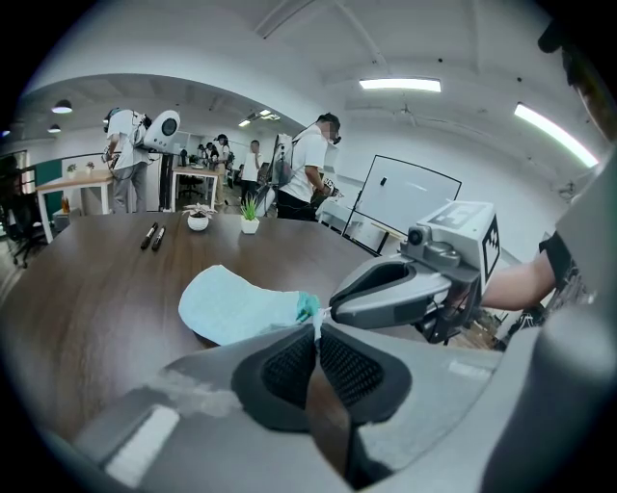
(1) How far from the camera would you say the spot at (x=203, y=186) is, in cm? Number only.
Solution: 294.2
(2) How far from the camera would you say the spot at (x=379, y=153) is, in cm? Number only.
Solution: 240.8
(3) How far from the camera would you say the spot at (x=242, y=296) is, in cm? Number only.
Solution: 20.5
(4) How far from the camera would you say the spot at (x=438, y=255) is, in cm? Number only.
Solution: 11.6
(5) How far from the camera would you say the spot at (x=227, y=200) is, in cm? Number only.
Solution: 317.6
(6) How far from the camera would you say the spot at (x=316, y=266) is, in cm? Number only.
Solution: 41.5
